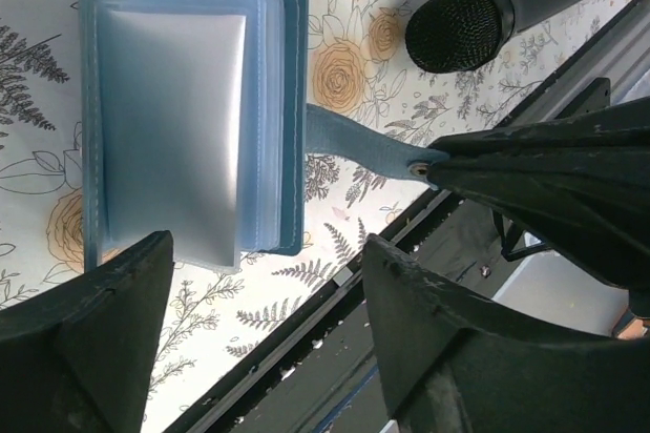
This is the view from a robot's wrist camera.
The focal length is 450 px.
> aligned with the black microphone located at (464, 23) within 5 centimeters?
No
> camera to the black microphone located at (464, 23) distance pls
Approximately 23.3 centimeters
